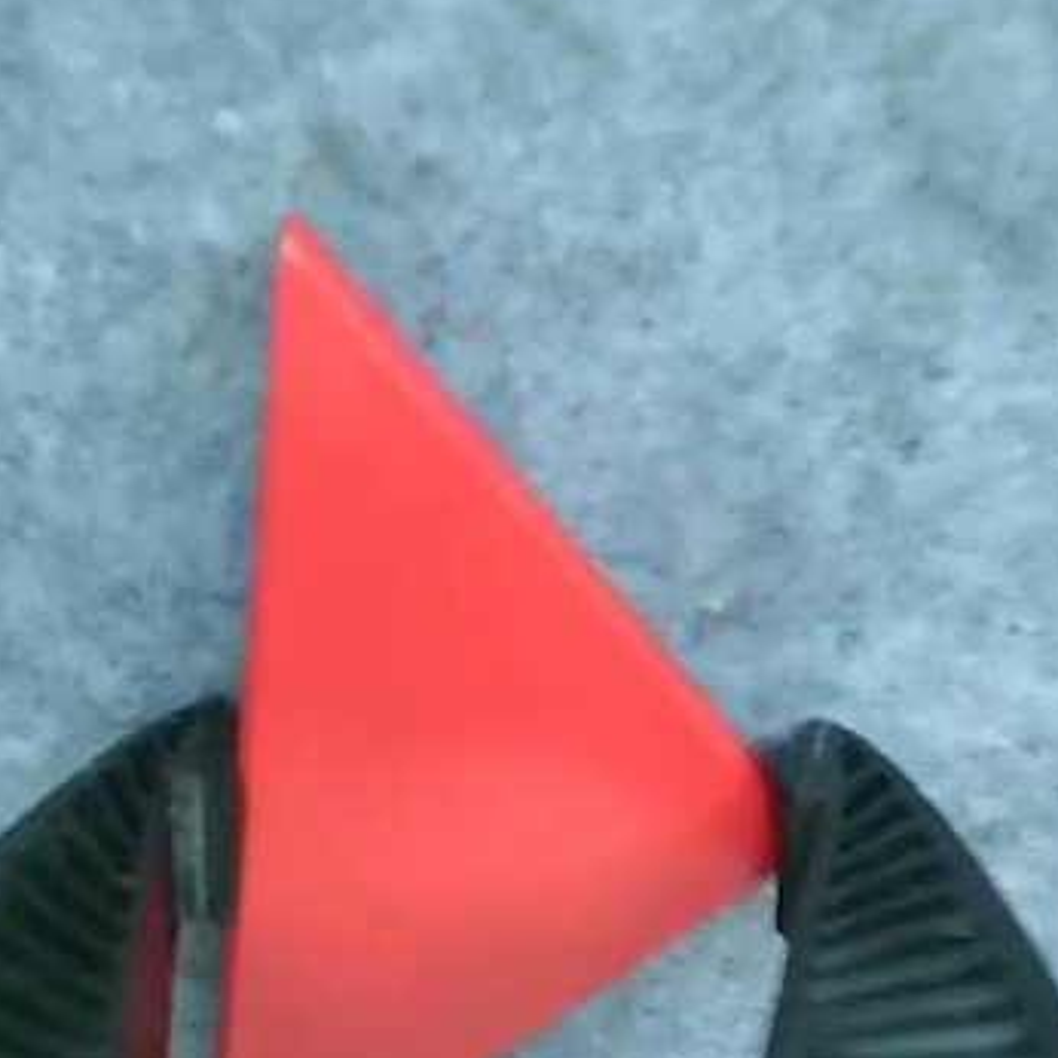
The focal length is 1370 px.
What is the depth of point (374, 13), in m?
0.095
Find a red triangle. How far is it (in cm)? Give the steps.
Pixel: (499, 796)
Endpoints: (244, 719), (750, 754)
Size in pixels = √((750 − 244)² + (754 − 719)²) = 507 px
Real size ≈ 4.1 cm
Distance = focal length × real size / size in pixels = 1370 × 4.1 / 507 = 11.1 cm
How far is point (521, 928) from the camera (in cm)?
11.3
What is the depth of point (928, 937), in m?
0.094
